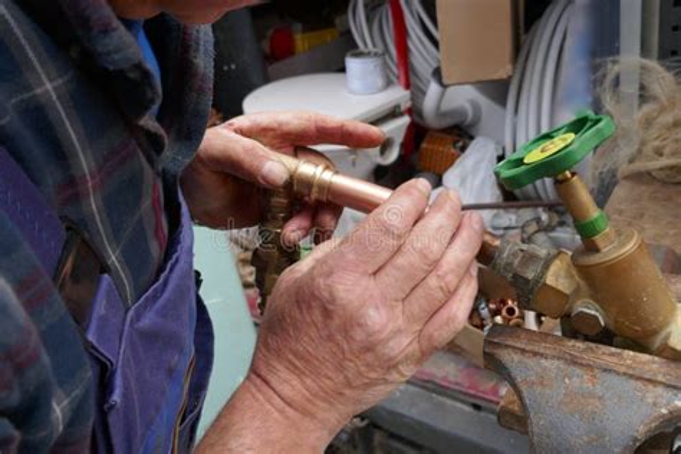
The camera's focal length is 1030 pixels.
the copper pipe measured width:
2.2 cm
distance camera to the copper pipe:
74.0 cm
the green valve handwheel range from camera:
60.2 cm
the green valve handwheel real-world length:
7.4 cm
